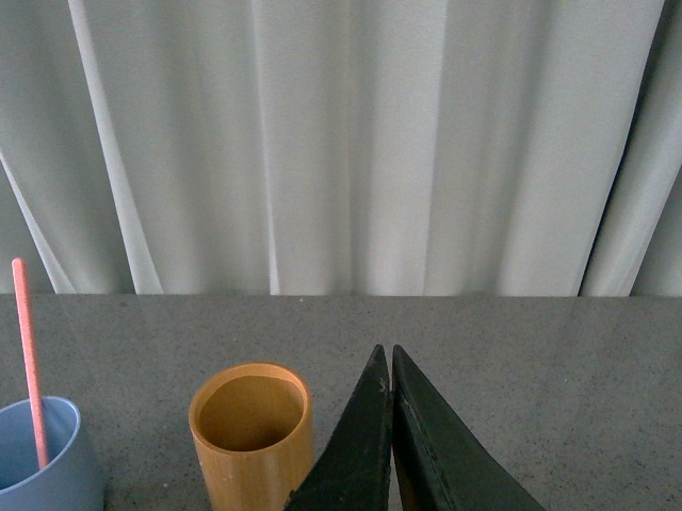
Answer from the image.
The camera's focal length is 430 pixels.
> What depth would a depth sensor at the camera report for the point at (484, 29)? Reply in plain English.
The camera is 0.453 metres from the point at (484, 29).
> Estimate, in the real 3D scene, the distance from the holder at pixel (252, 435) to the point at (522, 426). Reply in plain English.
My estimate is 0.270 metres.
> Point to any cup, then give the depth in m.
(66, 478), 0.289 metres
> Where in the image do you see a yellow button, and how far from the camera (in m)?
The camera can't see the yellow button from here.
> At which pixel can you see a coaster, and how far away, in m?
I don't see any coaster in this image.
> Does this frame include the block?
no
